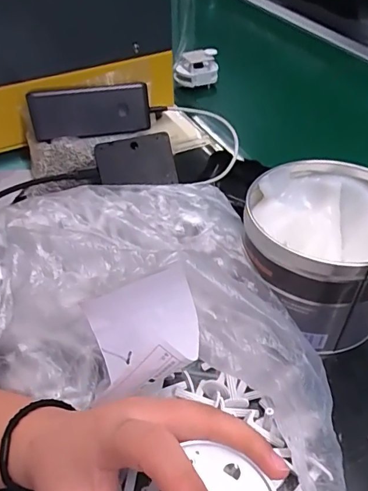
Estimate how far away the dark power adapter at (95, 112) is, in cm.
47.0
